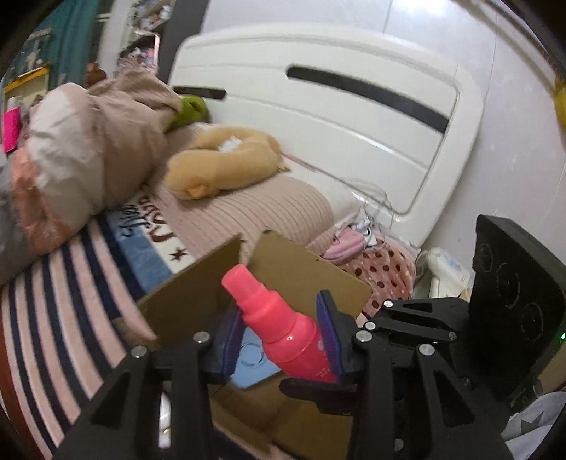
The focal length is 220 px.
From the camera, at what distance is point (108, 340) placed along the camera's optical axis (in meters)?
0.23

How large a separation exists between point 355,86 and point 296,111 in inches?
8.21

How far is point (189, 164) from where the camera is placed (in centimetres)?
40.7

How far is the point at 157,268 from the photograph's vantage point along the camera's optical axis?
1.221 ft

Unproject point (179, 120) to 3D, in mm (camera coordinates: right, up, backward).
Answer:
(-355, 412, -606)

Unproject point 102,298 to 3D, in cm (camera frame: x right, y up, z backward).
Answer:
(-33.0, -10.8, -28.6)

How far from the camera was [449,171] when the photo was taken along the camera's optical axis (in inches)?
16.52

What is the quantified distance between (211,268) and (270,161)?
0.39m

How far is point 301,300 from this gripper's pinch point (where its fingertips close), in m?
0.12

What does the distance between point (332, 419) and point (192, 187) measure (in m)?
0.43

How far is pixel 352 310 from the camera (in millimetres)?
224

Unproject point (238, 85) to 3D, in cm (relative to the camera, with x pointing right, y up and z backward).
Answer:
(-17.0, 60.9, -68.6)

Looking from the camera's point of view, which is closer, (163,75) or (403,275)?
(403,275)

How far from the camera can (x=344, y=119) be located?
53.7 cm

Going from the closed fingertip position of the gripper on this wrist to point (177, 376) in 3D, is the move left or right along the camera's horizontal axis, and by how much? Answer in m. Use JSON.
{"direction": "left", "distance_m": 0.034}

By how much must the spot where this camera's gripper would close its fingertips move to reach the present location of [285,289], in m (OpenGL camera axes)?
(0.005, -0.023, -0.119)

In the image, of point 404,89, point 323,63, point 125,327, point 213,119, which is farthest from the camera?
point 213,119

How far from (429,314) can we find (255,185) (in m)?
0.44

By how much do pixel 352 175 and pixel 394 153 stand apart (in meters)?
0.14

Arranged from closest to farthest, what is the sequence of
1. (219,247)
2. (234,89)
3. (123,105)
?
1. (219,247)
2. (123,105)
3. (234,89)

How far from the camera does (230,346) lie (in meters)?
0.08

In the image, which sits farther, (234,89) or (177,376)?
(234,89)

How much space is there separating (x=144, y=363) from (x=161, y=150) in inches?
22.41

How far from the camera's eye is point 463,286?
469 millimetres

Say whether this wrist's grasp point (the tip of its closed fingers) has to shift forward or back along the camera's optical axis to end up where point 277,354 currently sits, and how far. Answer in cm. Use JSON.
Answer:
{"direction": "back", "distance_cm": 3.0}

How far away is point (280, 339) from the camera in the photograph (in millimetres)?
98

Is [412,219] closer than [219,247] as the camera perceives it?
No
